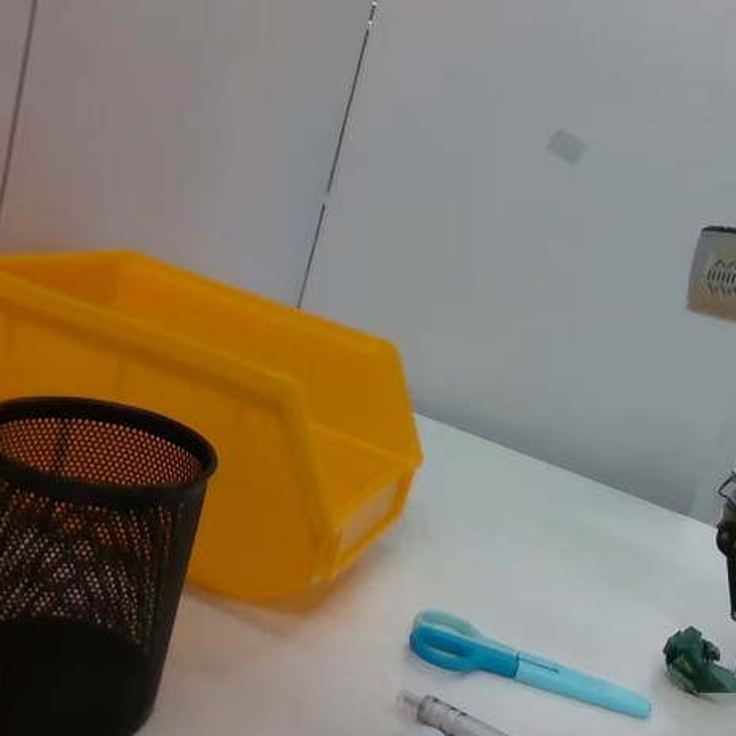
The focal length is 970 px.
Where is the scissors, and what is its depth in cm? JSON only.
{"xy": [446, 641], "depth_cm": 47.6}
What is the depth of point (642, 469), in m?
0.866
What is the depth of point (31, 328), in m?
0.463
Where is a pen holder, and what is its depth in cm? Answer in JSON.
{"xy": [85, 489], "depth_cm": 31.1}
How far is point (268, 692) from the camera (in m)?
0.410
